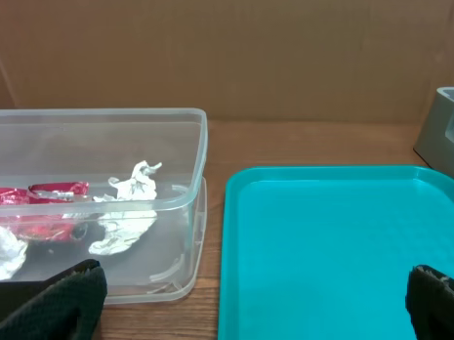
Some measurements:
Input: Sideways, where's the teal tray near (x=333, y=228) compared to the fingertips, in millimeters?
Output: right 85 millimeters
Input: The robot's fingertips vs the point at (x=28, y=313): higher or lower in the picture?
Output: higher
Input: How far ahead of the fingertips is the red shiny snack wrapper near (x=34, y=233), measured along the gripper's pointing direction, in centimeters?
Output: around 15.4 centimeters
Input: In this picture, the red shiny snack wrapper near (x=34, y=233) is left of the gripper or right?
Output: left
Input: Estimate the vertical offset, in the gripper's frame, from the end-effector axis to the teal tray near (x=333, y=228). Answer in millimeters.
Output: down 149 millimeters
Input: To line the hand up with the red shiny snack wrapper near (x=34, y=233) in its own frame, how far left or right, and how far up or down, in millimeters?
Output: left 199 millimeters, down 105 millimeters
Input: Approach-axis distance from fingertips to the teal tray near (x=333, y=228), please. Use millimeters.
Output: around 219 millimeters
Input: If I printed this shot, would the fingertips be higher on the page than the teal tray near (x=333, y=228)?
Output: no
